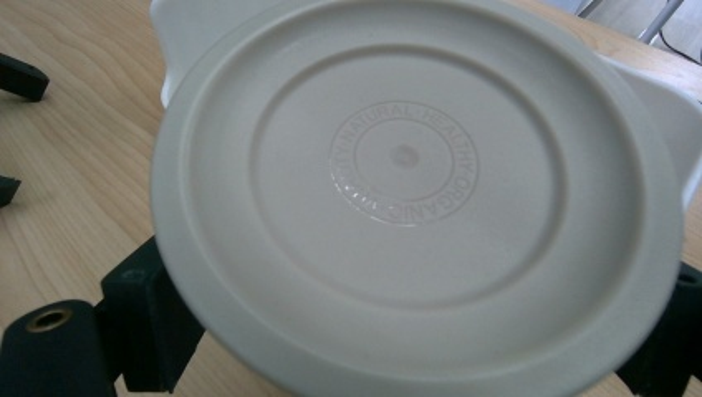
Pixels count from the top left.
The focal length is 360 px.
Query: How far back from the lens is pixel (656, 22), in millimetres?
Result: 1461 mm from the camera.
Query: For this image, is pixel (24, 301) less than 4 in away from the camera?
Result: no
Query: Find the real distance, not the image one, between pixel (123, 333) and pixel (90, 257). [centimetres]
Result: Roughly 16.0 cm in a straight line.
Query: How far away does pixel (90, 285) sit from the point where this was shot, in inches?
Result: Pixel (90, 285) sits about 7.3 in away.
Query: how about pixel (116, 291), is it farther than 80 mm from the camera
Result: no
